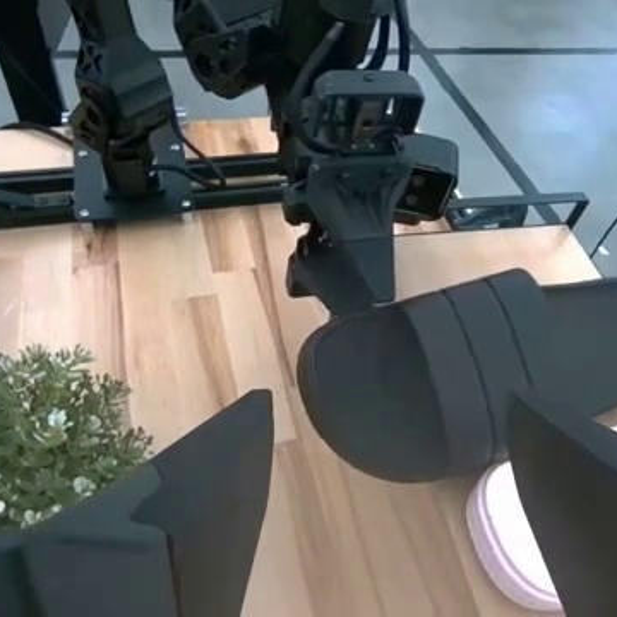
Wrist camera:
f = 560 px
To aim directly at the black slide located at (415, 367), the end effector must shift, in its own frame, down.
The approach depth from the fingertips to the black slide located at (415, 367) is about 17.7 cm.
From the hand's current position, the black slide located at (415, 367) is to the right.
